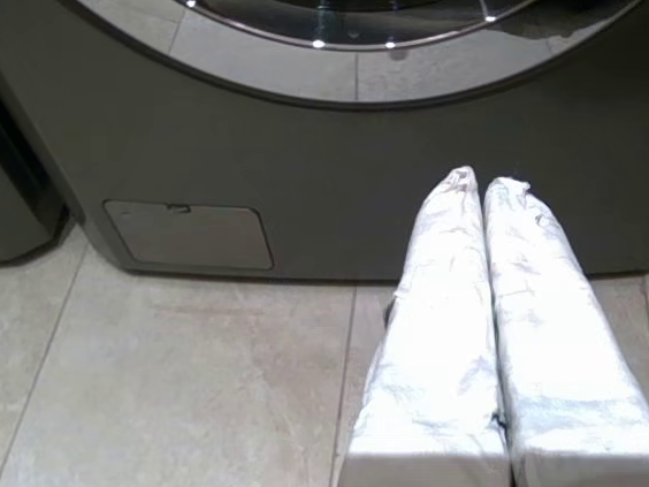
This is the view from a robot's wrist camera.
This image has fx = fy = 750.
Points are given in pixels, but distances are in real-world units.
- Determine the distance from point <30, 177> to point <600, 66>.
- Approximately 62.3 centimetres.
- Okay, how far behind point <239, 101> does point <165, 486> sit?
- Approximately 11.9 centimetres.
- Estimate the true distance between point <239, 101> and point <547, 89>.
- Approximately 25.7 centimetres.
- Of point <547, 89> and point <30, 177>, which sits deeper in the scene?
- Point <30, 177>.
